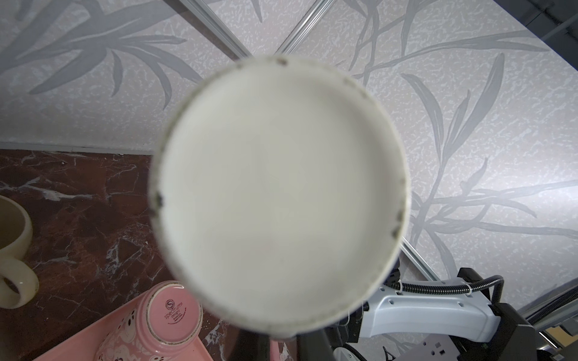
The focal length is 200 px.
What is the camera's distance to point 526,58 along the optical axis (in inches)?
20.76

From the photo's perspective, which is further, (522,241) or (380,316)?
(522,241)

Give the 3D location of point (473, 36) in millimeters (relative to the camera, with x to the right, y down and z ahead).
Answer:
(513, -370, 559)

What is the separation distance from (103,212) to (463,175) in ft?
2.943

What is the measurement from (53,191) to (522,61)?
3.581ft

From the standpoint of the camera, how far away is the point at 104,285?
32.7 cm

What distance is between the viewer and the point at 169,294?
0.276m

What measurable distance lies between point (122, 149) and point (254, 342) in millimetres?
680

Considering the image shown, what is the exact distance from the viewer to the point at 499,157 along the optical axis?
560 millimetres

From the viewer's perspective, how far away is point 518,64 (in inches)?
20.99

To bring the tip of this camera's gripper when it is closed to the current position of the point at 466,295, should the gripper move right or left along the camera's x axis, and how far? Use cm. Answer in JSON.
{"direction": "right", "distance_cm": 26.1}

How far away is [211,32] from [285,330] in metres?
0.603

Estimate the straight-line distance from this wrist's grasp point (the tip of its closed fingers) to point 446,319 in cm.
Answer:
31.0

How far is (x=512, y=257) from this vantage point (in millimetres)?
565

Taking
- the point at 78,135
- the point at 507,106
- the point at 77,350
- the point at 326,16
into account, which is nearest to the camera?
the point at 77,350

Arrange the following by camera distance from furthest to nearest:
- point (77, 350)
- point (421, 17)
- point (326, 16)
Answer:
1. point (326, 16)
2. point (421, 17)
3. point (77, 350)

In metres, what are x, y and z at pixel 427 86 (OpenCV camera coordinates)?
(0.415, -0.258, 0.601)

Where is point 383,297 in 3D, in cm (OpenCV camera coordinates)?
(13.3, 15.3, 27.9)

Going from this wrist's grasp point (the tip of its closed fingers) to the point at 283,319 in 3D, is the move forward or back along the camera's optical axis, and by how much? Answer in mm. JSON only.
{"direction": "back", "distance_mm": 35}

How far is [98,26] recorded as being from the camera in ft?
1.134

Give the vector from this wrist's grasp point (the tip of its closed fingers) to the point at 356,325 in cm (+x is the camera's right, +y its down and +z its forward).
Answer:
(9.2, 13.1, 17.3)

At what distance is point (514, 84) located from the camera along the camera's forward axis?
1.769ft

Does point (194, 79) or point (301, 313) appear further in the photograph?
point (194, 79)

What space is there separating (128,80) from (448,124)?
83.5 cm

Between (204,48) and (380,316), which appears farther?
(204,48)

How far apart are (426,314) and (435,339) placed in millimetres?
128

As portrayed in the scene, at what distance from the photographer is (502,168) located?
560mm
